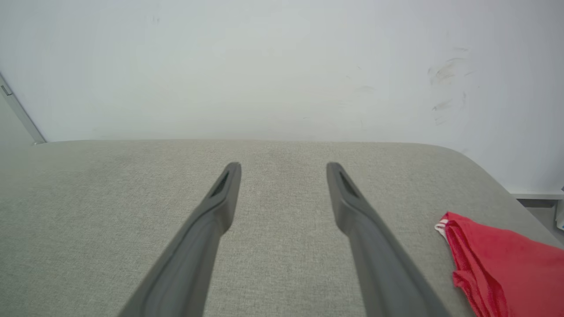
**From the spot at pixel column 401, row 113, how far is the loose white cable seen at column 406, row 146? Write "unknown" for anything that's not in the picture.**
unknown

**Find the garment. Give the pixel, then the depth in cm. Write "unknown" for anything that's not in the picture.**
column 507, row 263, 20.0 centimetres

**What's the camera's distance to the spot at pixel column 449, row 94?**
approx. 55.5 centimetres

